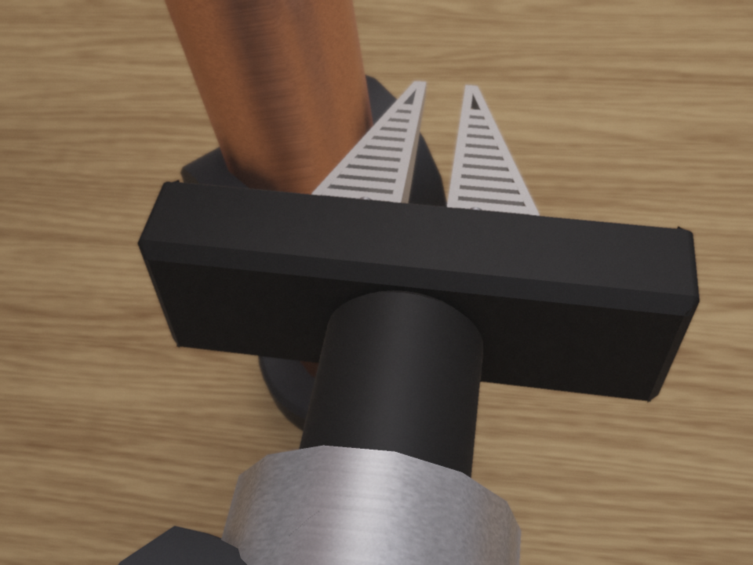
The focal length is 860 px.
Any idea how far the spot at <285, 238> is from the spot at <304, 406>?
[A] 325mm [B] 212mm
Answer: A
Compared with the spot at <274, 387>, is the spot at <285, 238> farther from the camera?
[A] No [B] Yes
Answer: A
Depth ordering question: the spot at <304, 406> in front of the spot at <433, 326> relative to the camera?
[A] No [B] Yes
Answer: A
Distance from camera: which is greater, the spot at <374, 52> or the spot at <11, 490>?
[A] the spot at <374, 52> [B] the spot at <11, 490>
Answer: A
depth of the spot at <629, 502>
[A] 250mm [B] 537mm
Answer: B
